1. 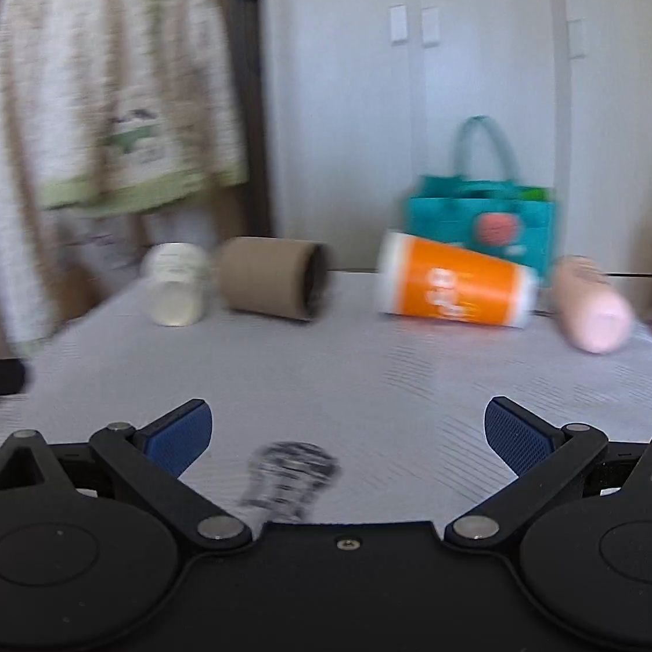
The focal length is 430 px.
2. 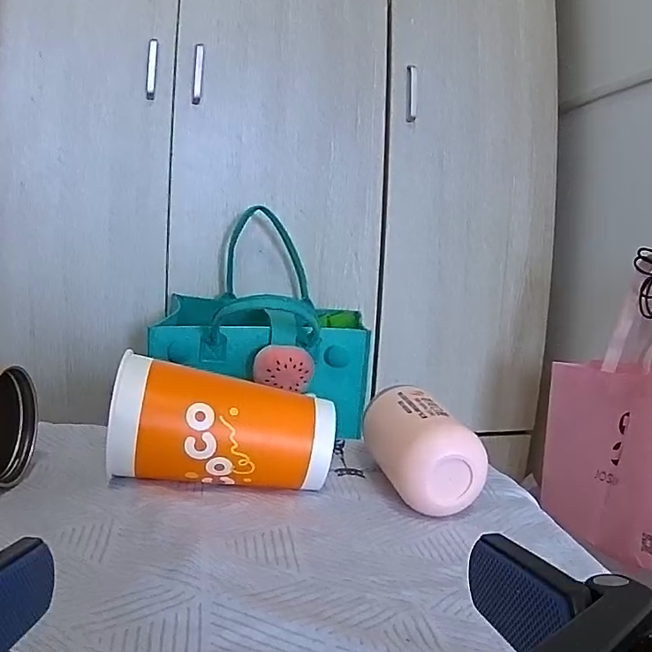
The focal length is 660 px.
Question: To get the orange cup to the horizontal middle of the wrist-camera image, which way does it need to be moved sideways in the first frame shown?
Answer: left

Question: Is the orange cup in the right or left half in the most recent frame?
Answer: left

